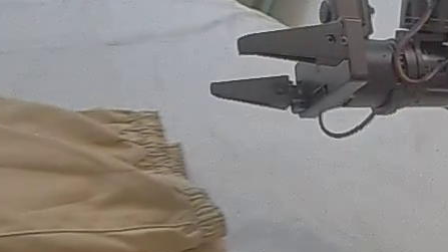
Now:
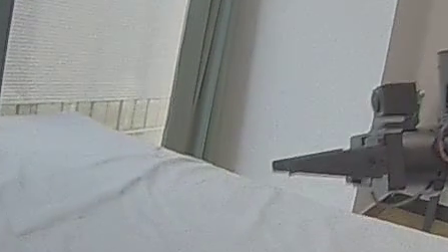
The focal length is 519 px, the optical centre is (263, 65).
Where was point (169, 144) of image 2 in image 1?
[241, 3]
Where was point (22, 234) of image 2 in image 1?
[110, 44]
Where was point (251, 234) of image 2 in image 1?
hidden
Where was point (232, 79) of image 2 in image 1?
out of view
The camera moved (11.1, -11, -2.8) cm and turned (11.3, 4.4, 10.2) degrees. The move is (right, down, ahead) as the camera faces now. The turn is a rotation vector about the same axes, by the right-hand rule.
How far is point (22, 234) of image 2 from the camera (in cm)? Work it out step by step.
Match in image 1: (110, 44)
Lens distortion: too large to triangulate
Depth by eye ≈ 79.6 cm
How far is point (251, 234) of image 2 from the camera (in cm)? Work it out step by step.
Match in image 1: hidden, so can't triangulate
Depth by eye ≈ 102.9 cm
